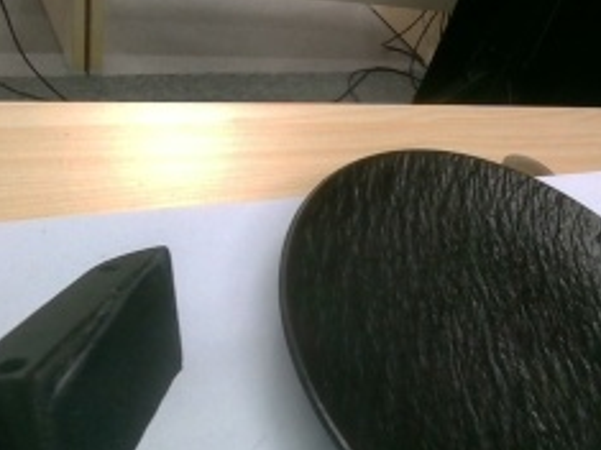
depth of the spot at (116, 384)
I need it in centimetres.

roughly 7.7 cm

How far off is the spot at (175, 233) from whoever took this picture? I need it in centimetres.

roughly 22.8 cm

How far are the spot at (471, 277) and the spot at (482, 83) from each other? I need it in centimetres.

roughly 130.2 cm

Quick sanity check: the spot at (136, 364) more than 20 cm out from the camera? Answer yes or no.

no

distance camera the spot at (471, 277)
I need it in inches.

roughly 9.6 in

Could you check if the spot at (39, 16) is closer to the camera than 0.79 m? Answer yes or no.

no

